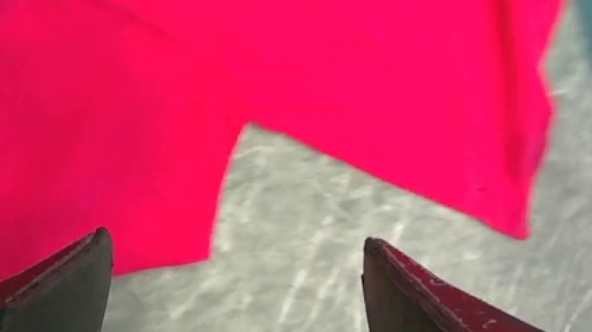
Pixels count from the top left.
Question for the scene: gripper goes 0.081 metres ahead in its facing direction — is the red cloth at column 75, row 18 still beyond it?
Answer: Yes
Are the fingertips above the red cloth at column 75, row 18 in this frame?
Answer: No.
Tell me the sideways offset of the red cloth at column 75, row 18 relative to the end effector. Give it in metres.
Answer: My estimate is 0.088 metres left.
